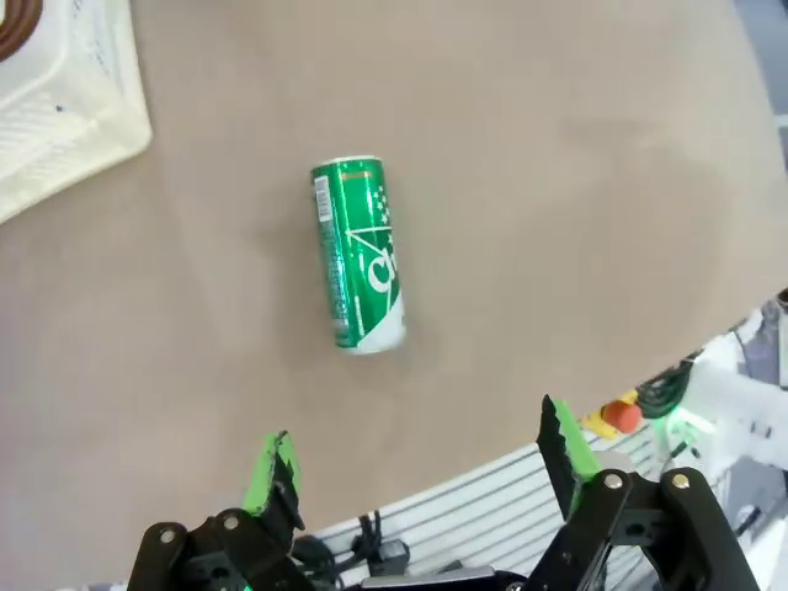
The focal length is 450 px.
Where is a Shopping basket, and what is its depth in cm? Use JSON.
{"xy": [62, 111], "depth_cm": 17.2}
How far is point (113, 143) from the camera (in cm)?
24.9
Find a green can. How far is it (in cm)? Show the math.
Pixel: (358, 253)
Edges: (345, 158), (373, 353)
Span in the image = sqrt((373 - 345)**2 + (353 - 158)**2) = 197 px
Real span ~ 13.4 cm
Depth = focal length * real span / span in the image = 450 * 13.4 / 197 = 30.6 cm
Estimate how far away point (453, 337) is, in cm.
36.9
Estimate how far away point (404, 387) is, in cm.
36.3
